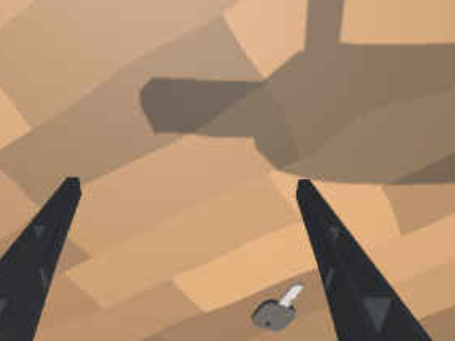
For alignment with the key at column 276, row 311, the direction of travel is right.
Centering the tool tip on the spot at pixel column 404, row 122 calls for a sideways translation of 11 centimetres to the right.
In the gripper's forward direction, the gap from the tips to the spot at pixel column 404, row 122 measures 7 centimetres.
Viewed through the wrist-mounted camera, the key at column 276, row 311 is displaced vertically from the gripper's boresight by 16 centimetres down.
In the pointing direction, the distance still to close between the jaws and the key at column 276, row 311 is 7 centimetres.
